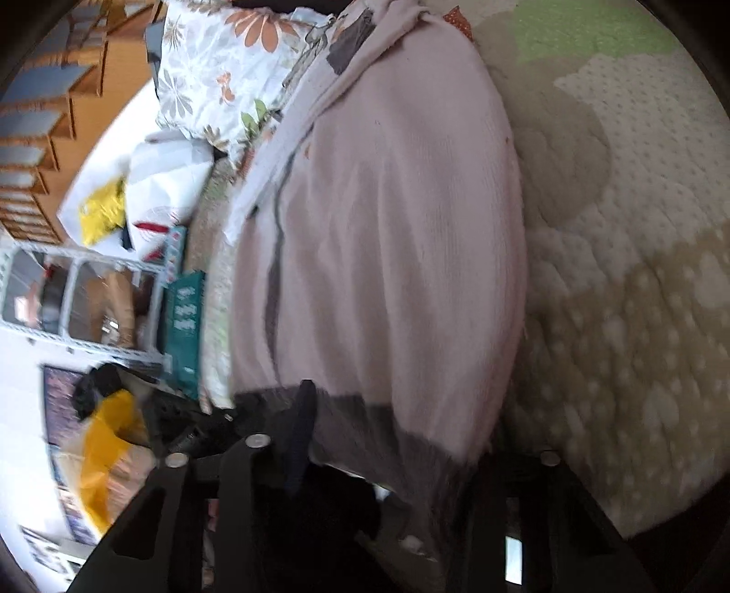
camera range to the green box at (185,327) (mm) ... 658
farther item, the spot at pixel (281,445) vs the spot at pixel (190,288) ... spot at pixel (190,288)
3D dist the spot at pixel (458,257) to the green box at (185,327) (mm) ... 756
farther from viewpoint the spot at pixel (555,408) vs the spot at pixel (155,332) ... spot at pixel (155,332)
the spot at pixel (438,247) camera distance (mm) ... 111
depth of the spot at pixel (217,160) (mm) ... 745
